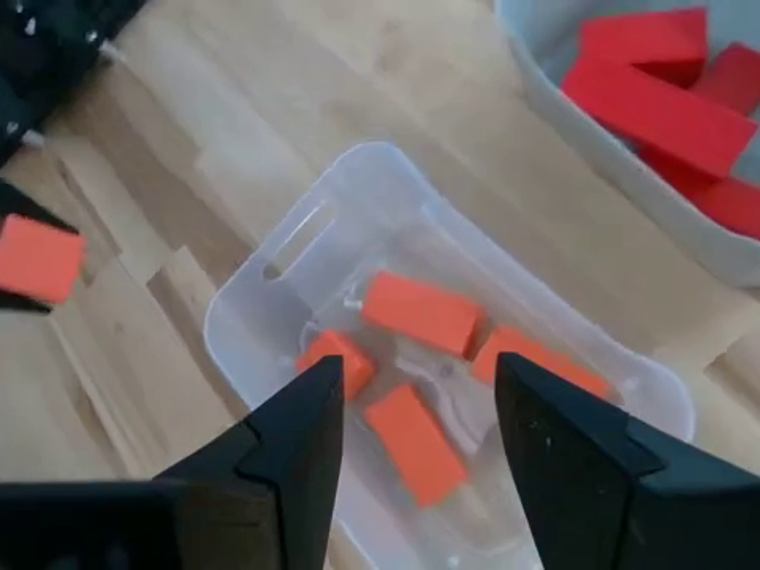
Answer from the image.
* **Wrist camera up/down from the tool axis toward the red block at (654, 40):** up
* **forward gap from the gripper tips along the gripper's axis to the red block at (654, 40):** 8 inches
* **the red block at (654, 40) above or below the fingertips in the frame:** above
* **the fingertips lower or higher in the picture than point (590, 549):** higher
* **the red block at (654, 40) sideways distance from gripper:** 5 inches to the right
